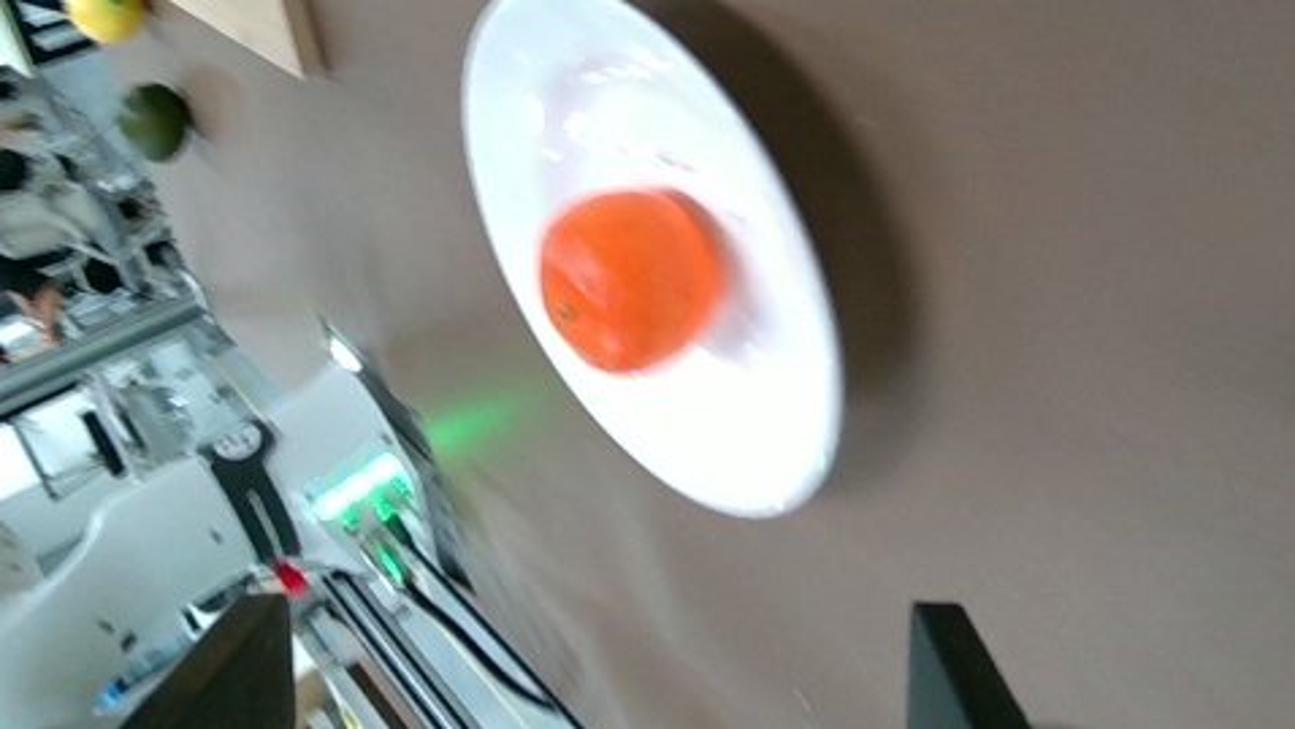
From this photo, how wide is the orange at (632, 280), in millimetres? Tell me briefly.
Width-wise, the orange at (632, 280) comes in at 74 millimetres.
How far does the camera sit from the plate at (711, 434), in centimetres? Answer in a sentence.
In camera coordinates, the plate at (711, 434) has a depth of 43.7 centimetres.
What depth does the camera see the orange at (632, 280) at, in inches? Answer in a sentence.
The orange at (632, 280) has a depth from the camera of 15.1 inches.
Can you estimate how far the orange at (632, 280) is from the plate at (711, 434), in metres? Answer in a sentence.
The actual distance between the plate at (711, 434) and the orange at (632, 280) is close to 0.090 metres.
